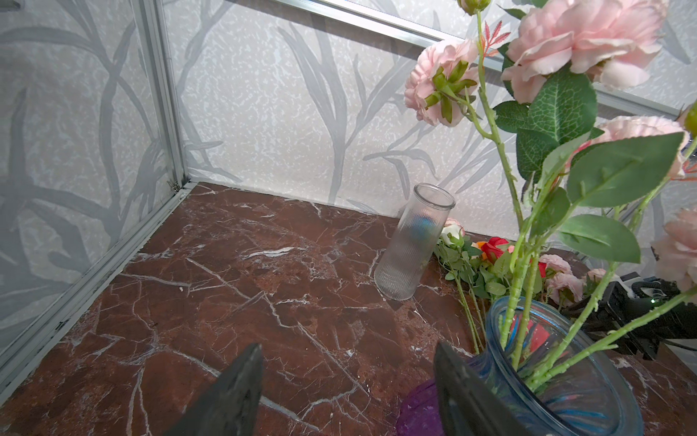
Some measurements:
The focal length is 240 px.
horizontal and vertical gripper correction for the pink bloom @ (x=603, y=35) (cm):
15 right / 11 up
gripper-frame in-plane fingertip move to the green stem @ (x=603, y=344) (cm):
20 right / 8 down
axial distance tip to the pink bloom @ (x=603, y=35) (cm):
11
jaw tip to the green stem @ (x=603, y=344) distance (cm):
23
